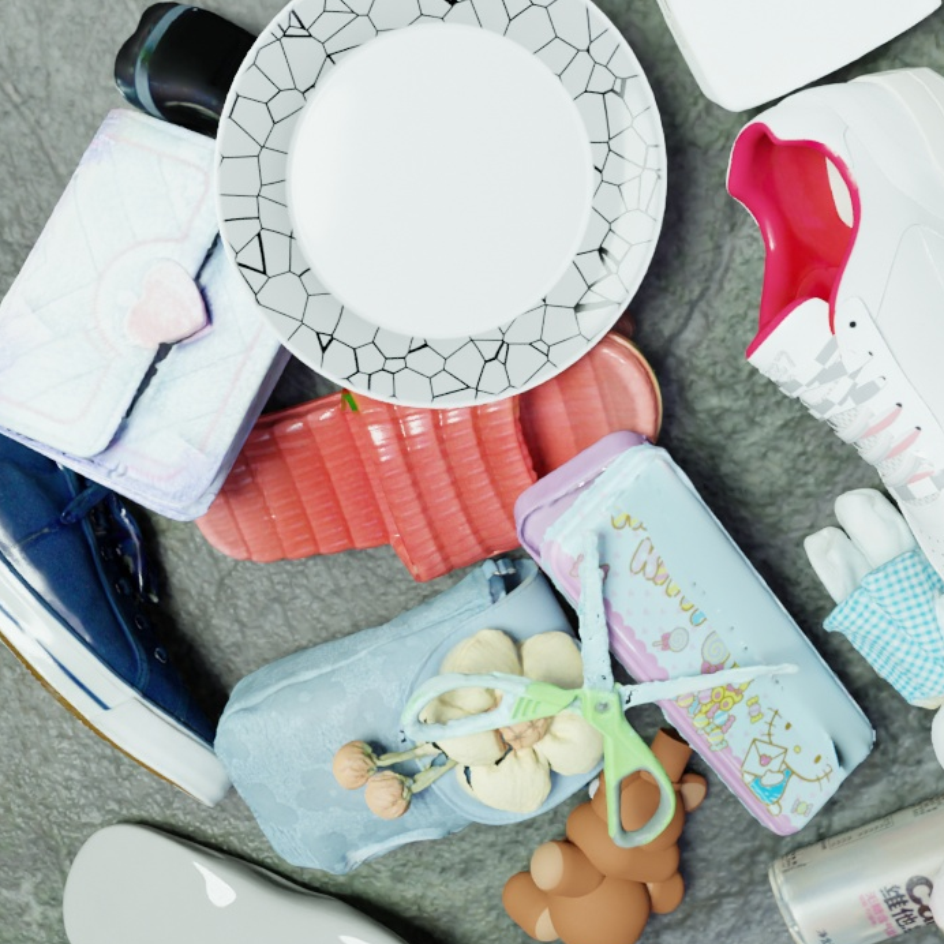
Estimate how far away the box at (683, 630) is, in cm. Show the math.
Opposite edges: (568, 462), (836, 791)
True span parallel to the image plane ≈ 19.5 cm
Span in the image = √((836 - 568)² + (791 - 462)²) = 424 px
Focal length ≈ 1250 px
Depth = focal length · true span / span in the image = 1250 · 19.5 / 424 = 57.5 cm
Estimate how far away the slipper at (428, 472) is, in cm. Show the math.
Opposite edges: (196, 520), (663, 414)
True span parallel to the image plane ≈ 22.7 cm
Span in the image = √((663 - 196)² + (520 - 414)²) = 479 px
Depth = focal length · true span / span in the image = 1250 · 22.7 / 479 = 59.2 cm
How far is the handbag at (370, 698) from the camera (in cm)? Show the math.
Opposite edges: (234, 786), (571, 629)
True span parallel to the image plane ≈ 18.1 cm
Span in the image = √((571 - 234)² + (786 - 629)²) = 372 px
Depth = focal length · true span / span in the image = 1250 · 18.1 / 372 = 60.8 cm
